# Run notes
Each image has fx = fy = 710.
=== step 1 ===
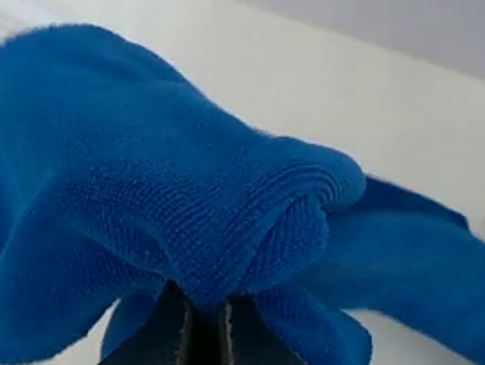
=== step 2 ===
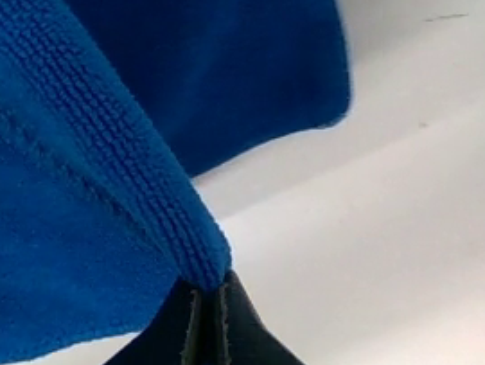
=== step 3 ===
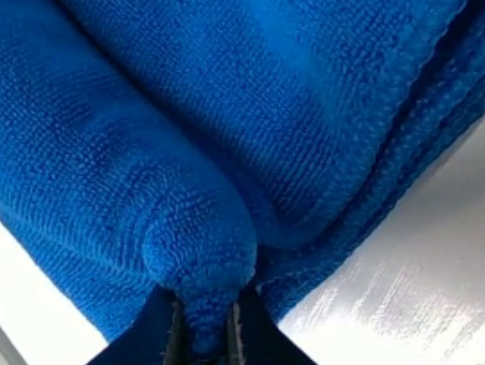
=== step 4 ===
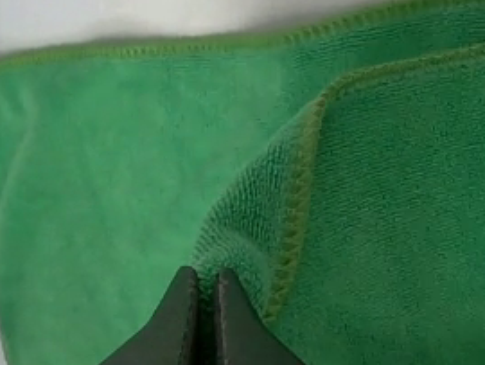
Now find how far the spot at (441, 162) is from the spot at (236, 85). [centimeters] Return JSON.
{"value_cm": 8.2}
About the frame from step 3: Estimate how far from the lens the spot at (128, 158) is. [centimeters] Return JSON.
{"value_cm": 13.9}
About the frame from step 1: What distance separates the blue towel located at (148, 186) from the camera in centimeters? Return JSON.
{"value_cm": 13.6}
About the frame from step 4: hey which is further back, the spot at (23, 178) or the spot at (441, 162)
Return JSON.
{"value": "spot at (23, 178)"}
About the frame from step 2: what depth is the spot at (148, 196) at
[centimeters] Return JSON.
{"value_cm": 13.5}
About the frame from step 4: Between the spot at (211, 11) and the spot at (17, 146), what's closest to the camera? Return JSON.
{"value": "spot at (211, 11)"}
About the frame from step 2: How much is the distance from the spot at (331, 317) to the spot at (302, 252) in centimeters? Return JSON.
{"value_cm": 3.3}
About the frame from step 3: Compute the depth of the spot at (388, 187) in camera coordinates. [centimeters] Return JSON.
{"value_cm": 13.3}
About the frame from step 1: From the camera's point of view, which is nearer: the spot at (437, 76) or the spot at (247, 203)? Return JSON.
{"value": "spot at (247, 203)"}
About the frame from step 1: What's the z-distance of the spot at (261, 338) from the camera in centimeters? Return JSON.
{"value_cm": 10.4}
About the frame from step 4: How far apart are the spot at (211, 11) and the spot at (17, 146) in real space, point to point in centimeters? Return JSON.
{"value_cm": 13.7}
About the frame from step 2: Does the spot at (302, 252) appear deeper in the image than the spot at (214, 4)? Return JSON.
{"value": true}
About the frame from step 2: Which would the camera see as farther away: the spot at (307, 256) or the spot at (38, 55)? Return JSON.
{"value": "spot at (307, 256)"}
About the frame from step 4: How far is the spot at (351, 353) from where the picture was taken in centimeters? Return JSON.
{"value_cm": 25.2}
